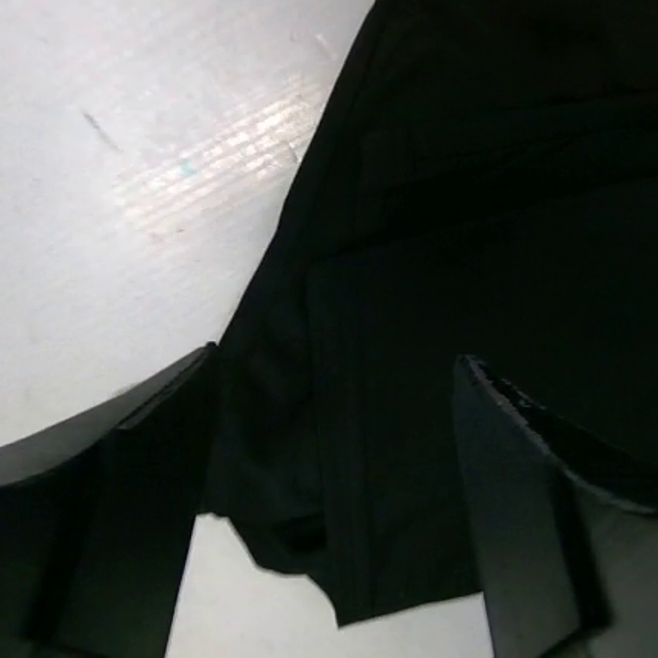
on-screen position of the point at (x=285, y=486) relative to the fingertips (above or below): below
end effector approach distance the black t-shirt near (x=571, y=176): 7.8 centimetres
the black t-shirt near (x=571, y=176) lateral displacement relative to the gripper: right: 7.6 centimetres
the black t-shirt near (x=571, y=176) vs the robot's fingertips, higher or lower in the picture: higher
